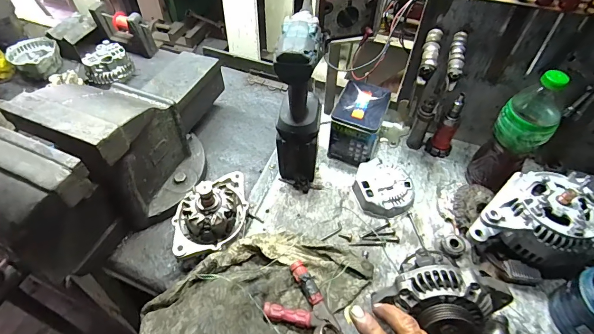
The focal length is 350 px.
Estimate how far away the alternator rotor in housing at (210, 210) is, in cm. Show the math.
Edges: (241, 172), (177, 258)
Real size ≈ 18.8 cm
Size in pixels = √((241 − 177)² + (258 − 172)²) = 107 px
Distance = focal length × real size ÷ size in pixels = 350 × 18.8 ÷ 107 = 61.5 cm
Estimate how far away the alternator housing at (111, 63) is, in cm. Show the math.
Edges: (82, 63), (133, 63)
Real size ≈ 14.4 cm
Size in pixels = 133 − 82 = 51 px
Distance = focal length × real size ÷ size in pixels = 350 × 14.4 ÷ 51 = 98.8 cm
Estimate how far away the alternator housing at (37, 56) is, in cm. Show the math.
Edges: (5, 58), (61, 58)
Real size ≈ 16.2 cm
Size in pixels = 61 − 5 = 56 px
Distance = focal length × real size ÷ size in pixels = 350 × 16.2 ÷ 56 = 101.2 cm
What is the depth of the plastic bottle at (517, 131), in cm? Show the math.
Edges: (570, 78), (467, 181)
Real size ≈ 24.7 cm
Size in pixels = √((570 − 467)² + (181 − 78)²) = 146 px
Distance = focal length × real size ÷ size in pixels = 350 × 24.7 ÷ 146 = 59.2 cm
